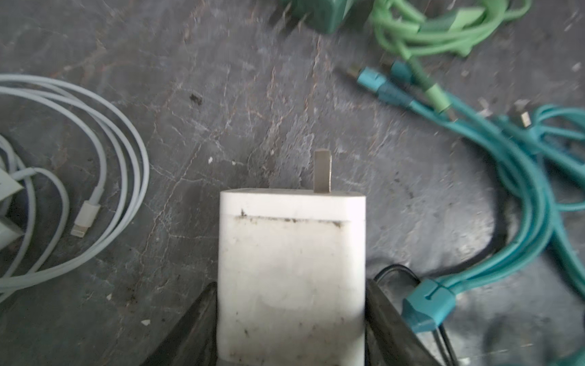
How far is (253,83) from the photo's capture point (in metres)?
0.142

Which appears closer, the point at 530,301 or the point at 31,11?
the point at 530,301

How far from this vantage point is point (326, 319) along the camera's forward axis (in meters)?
0.079

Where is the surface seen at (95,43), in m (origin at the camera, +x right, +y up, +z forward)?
(-0.132, 0.088, 0.147)

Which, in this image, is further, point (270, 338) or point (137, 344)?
point (137, 344)

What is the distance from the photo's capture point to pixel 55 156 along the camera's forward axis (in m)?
0.138

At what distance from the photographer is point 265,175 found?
0.441ft

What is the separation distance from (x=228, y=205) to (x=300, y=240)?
0.093 ft

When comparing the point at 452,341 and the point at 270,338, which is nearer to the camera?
the point at 270,338

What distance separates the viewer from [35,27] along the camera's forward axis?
0.149 m

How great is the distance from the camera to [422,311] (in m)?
0.102

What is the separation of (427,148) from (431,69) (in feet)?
0.161

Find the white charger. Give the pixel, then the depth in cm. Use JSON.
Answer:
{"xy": [292, 277], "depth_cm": 8.0}

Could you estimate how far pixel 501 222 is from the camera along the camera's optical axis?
129 millimetres

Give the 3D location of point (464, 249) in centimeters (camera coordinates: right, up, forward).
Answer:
(9.4, -3.3, 12.8)

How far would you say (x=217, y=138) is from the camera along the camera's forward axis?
0.451 feet

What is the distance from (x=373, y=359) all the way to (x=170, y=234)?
0.112 metres

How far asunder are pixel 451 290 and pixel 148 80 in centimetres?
20.6
